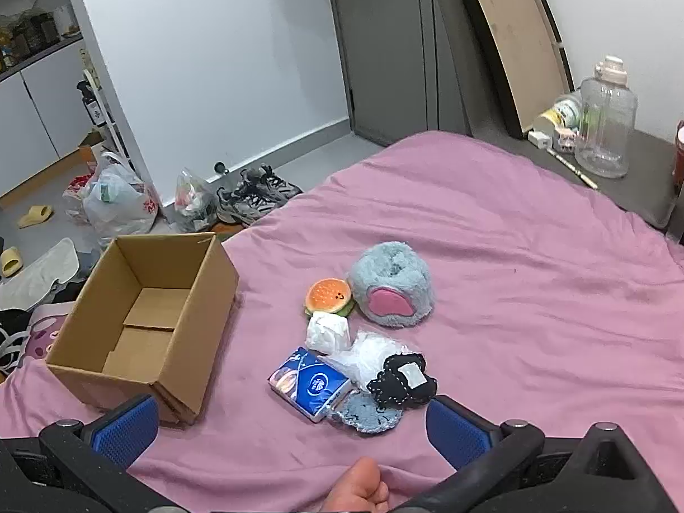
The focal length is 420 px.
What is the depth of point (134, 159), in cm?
134.5
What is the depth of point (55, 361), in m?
0.37
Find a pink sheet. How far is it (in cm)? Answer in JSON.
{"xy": [569, 318], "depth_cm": 36.4}
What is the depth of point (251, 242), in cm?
55.1
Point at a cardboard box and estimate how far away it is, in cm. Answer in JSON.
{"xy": [144, 328], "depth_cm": 48.2}
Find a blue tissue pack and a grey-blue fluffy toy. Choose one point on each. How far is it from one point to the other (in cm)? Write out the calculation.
Blue tissue pack: at (305, 381), depth ~ 37.6 cm
Grey-blue fluffy toy: at (389, 279), depth ~ 39.1 cm
Difference across the image ~ 12.3 cm
Depth difference = 39.1 - 37.6 = 1.5 cm
Distance = sqrt(difference across the image**2 + depth difference**2) = sqrt(12.3**2 + 1.5**2) = 12.4 cm
